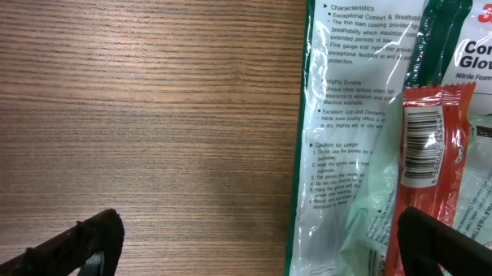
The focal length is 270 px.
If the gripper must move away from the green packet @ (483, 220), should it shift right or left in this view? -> left
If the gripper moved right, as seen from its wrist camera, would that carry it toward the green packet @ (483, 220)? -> yes
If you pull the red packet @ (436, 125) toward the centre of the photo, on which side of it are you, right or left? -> left
